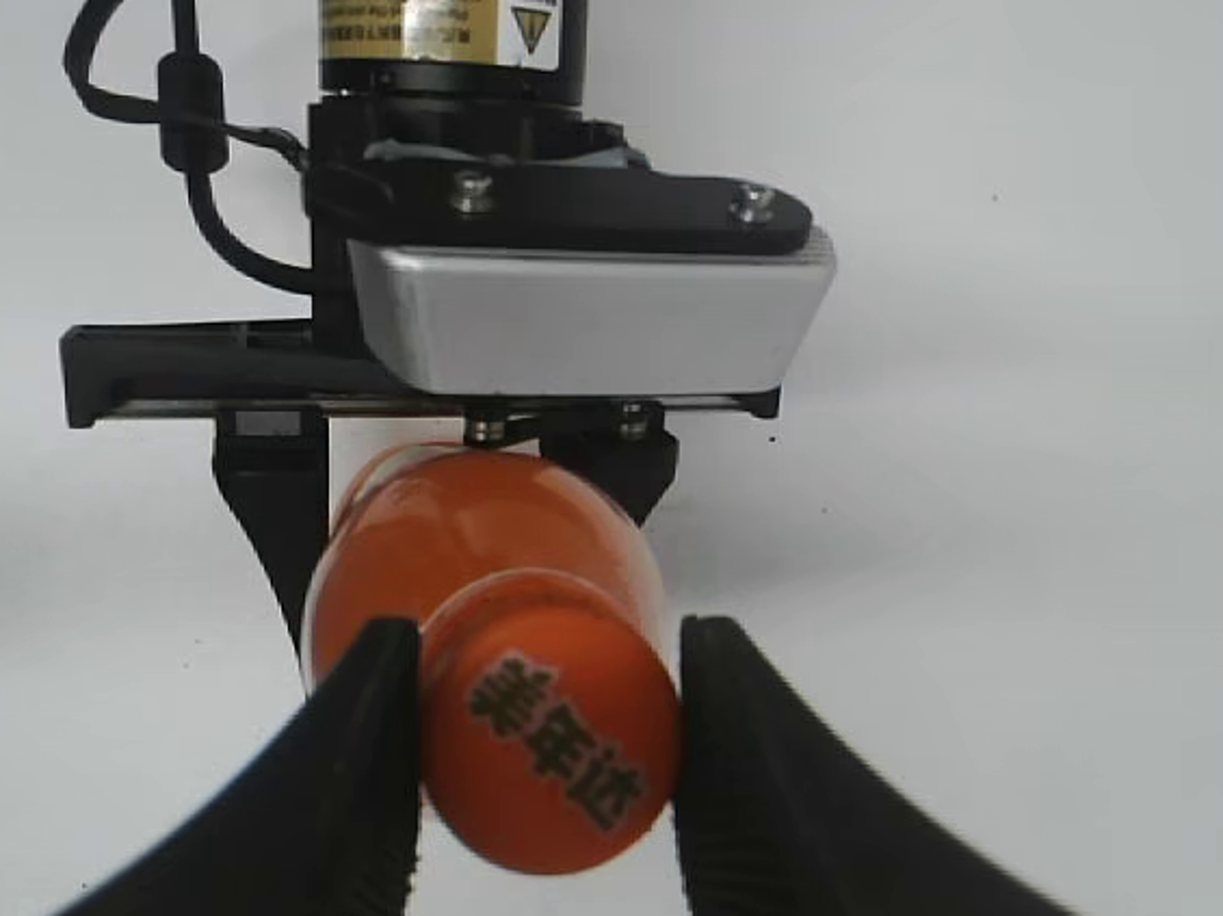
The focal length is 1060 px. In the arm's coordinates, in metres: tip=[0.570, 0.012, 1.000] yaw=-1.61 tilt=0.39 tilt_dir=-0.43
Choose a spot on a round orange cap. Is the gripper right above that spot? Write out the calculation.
Round orange cap: at (555, 739)
Going straight down, the gripper lands at: (553, 700)
Gap right in the image ≈ -0.002 m
Gap up in the image ≈ -0.001 m
Image right, in the arm's axes = (cos(yaw), sin(yaw)) = (cos(-1.61), sin(-1.61)) = (-0.039, -0.999)
Image up, in the arm's axes = (-sin(yaw), cos(yaw)) = (0.999, -0.039)
Move = gap right * image right + gap up * image up = -0.002 * (-0.039, -0.999) + (-0.001) * (0.999, -0.039) = (-0.001, 0.002) m
Goal = tip + move = (0.570, 0.012) + (-0.001, 0.002) = (0.569, 0.014) m
Length of the move = sqrt((-0.001)^2 + 0.002^2) = 0.002 m
Lined up (within 0.02 m)? 0.002 < 0.02, so yes
